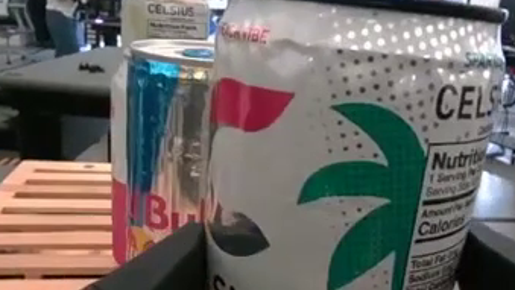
### My camera shows the tall white can at (360, 75); should I move up or down in this frame to point straight at it?
up

### Can you tell how far the tall white can at (360, 75) is from the camera (centimeters)?
about 7.4cm

